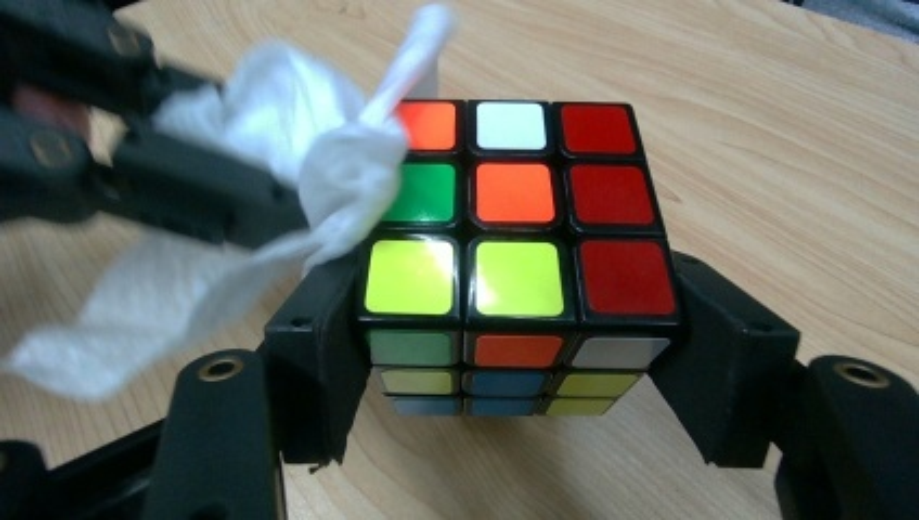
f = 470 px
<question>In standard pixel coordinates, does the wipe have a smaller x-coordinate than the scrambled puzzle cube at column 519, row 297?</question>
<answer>Yes.</answer>
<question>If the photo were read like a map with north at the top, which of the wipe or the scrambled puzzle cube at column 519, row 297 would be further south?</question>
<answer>The scrambled puzzle cube.</answer>
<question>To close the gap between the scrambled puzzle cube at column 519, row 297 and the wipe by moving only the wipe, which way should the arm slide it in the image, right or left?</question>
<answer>Right.</answer>
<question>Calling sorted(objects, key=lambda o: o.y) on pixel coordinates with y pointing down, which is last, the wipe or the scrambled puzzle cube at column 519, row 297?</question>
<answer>The scrambled puzzle cube.</answer>
